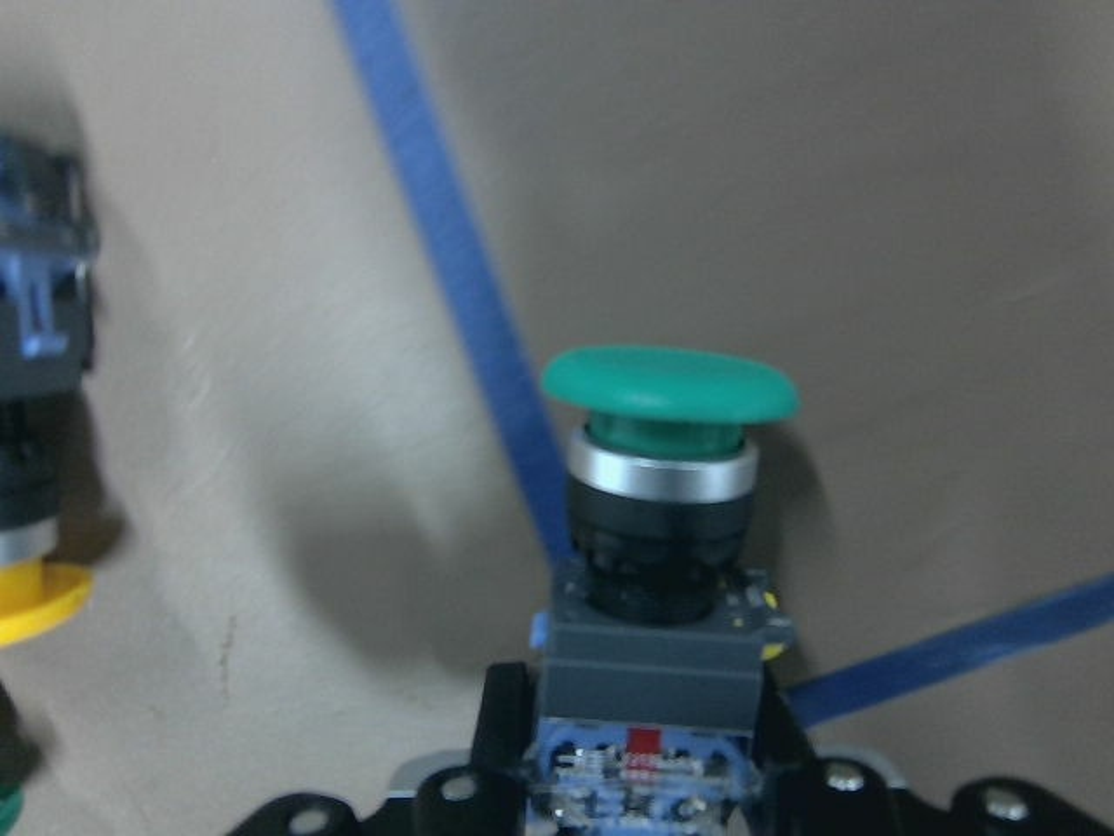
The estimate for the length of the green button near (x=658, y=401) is 3.7cm.
